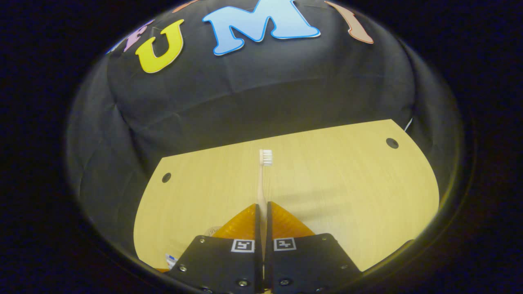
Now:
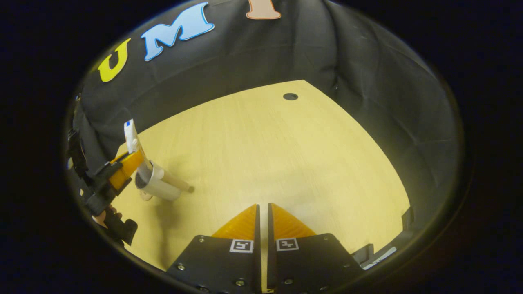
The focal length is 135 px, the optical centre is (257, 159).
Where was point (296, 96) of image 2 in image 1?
[396, 144]
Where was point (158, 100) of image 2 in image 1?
[230, 115]
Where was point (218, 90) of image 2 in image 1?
[315, 119]
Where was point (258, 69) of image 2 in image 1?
[358, 101]
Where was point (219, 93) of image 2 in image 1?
[315, 123]
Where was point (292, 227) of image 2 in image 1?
on the gripper
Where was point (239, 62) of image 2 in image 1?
[342, 89]
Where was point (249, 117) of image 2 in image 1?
[367, 167]
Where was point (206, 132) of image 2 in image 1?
[321, 181]
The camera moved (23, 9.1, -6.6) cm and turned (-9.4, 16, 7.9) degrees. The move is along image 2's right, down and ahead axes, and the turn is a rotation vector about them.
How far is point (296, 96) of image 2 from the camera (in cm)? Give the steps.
Same point in image 1: (396, 144)
Lens distortion: too large to triangulate
Depth ≈ 44.0 cm
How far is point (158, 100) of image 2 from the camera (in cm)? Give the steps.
Same point in image 1: (230, 115)
Lens distortion: too large to triangulate
Depth ≈ 45.7 cm
